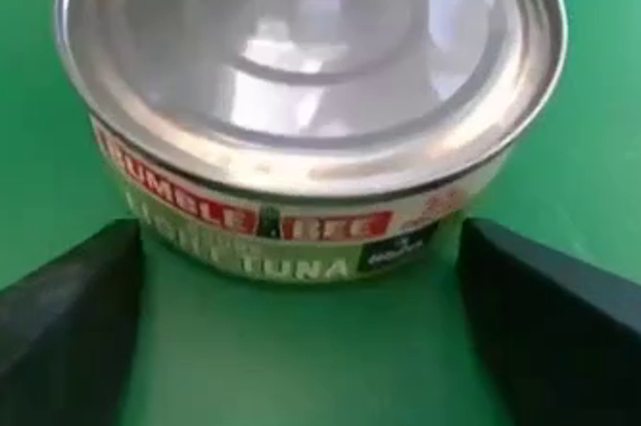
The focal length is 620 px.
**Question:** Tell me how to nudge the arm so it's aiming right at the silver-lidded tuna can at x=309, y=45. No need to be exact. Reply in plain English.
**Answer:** 0 cm to the left and 4 cm up to line up with the silver-lidded tuna can at x=309, y=45.

